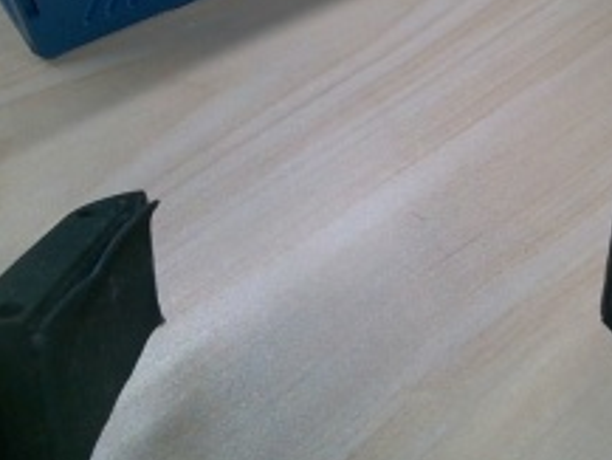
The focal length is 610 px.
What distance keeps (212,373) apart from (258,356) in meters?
0.010

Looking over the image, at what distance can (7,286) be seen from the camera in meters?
0.070

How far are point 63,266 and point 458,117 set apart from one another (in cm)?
12.6

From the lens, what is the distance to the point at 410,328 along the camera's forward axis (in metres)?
0.141

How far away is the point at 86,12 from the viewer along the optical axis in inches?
6.27

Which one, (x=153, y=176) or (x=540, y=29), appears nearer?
(x=153, y=176)

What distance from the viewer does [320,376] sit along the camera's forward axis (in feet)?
0.443

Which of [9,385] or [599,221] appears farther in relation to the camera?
[599,221]

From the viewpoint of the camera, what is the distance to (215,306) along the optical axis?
14.0 centimetres

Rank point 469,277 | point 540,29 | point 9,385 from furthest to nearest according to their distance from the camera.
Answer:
point 540,29 → point 469,277 → point 9,385

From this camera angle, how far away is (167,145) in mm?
157

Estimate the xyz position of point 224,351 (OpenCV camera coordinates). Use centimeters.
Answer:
(-1.8, 2.6, 13.6)

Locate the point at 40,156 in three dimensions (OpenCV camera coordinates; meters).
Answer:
(-0.066, -0.018, 0.153)

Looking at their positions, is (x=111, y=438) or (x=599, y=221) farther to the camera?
(x=599, y=221)

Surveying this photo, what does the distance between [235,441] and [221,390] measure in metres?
0.011

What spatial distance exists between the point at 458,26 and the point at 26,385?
0.164 meters

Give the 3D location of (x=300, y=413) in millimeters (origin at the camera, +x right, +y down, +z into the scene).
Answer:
(-1, 38, 131)

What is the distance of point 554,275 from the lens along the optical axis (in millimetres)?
151

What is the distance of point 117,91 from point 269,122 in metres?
0.042

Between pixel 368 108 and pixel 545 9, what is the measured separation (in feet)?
0.250

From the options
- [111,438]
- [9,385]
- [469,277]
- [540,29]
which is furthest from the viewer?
[540,29]

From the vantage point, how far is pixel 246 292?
0.466 feet

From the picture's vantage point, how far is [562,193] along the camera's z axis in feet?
0.532
